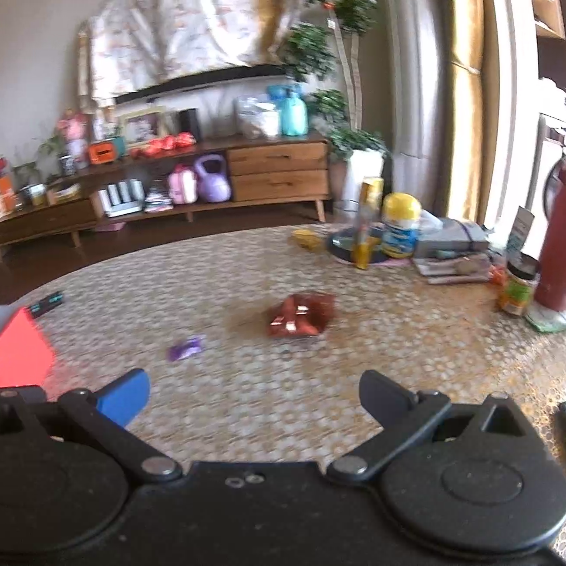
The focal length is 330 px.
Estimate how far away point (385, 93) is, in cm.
143.6
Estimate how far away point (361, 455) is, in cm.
6.0
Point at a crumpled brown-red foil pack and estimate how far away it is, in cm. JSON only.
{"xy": [300, 315], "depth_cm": 41.4}
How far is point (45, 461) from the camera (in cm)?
4.9
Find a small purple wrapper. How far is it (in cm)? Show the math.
Position in the image: (186, 348)
Edges: (167, 355), (201, 343)
Size in pixels = sqrt((201 - 167)^2 + (355 - 343)^2) = 36 px
Physical size: about 5.1 cm
Distance = focal length * physical size / size in pixels = 330 * 5.1 / 36 = 46.7 cm
